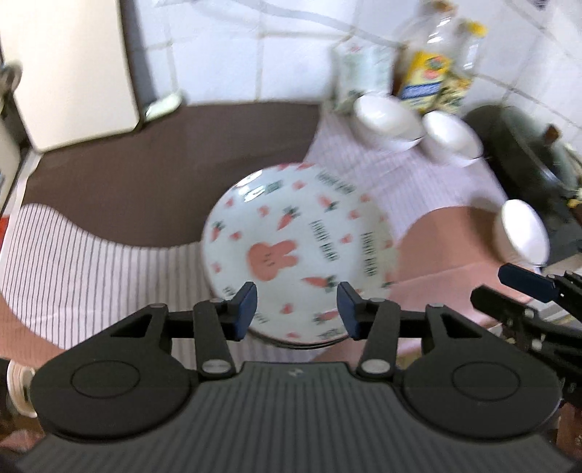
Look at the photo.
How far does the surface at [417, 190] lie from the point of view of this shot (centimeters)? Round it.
~41 centimetres

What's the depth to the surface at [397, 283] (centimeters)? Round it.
~32 centimetres

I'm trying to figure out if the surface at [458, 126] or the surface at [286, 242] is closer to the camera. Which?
The surface at [286, 242]

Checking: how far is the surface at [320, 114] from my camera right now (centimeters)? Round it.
~48 centimetres

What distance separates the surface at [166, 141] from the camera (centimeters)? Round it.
~40 centimetres

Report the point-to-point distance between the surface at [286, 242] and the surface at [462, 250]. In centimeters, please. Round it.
~27 centimetres

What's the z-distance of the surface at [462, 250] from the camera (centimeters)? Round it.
~36 centimetres

